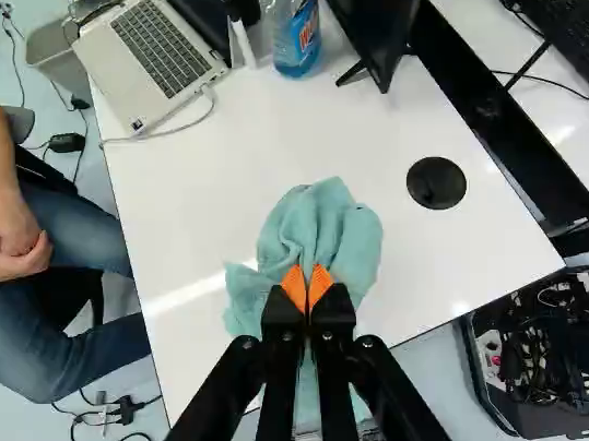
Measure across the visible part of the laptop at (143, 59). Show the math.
Actual size: about 22.2 cm
Endpoints: (101, 91), (190, 25)
Size in pixels = sqrt((190 - 101)^2 + (91 - 25)^2) = 111 px
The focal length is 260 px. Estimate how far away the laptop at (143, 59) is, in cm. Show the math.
Depth = focal length * actual size / size in pixels = 260 * 22.2 / 111 = 52.0 cm
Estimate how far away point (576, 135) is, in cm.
40.5
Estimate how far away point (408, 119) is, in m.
0.446
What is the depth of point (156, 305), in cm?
40.5
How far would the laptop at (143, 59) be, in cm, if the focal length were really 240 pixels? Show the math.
Depth = focal length * actual size / size in pixels = 240 * 22.2 / 111 = 48.0 cm
